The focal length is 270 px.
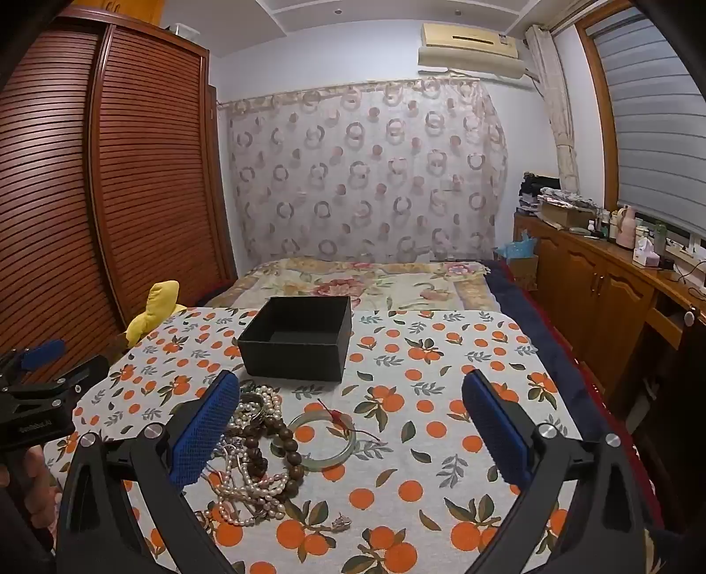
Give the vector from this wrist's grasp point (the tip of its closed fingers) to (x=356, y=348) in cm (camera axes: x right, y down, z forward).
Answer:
(0.6, 3.6, 25.7)

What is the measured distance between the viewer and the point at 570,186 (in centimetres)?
140.9

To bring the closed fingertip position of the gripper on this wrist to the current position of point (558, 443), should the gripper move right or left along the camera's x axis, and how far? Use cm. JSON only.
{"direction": "right", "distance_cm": 5.7}

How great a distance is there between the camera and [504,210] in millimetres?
1967

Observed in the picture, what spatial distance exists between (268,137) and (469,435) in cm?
241.7

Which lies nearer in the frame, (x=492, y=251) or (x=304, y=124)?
(x=304, y=124)

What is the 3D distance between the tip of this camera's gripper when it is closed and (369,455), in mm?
149

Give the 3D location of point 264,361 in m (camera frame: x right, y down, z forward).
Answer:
(-0.110, 0.080, 0.324)

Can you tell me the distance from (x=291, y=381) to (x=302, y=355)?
0.046 metres

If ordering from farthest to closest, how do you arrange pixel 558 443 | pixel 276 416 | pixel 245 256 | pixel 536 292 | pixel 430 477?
pixel 245 256 > pixel 536 292 > pixel 276 416 > pixel 430 477 > pixel 558 443

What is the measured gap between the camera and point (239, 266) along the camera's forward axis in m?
2.419

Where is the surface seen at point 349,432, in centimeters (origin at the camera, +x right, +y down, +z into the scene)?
(-0.2, 13.7, 25.3)

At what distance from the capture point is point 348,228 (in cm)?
220.6

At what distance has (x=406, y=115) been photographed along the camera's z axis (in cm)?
175.9

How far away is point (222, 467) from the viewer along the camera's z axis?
8.19 inches

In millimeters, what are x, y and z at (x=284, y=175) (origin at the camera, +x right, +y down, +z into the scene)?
(-564, -1023, 2075)

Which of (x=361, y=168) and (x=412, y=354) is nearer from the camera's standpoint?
(x=412, y=354)

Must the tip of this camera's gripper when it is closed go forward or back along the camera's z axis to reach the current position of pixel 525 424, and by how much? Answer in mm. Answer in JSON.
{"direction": "back", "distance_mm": 65}

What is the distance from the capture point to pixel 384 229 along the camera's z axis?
217.8cm

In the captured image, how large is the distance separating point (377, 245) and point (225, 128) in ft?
5.820

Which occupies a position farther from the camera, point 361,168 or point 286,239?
point 286,239

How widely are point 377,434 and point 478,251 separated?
218.7 cm

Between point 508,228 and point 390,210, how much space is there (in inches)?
41.15

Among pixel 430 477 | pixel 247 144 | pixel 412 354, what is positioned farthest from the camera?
pixel 247 144

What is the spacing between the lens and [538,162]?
1.698 meters

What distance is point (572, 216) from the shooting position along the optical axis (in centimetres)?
121.3

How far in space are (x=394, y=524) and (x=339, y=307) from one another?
0.310m
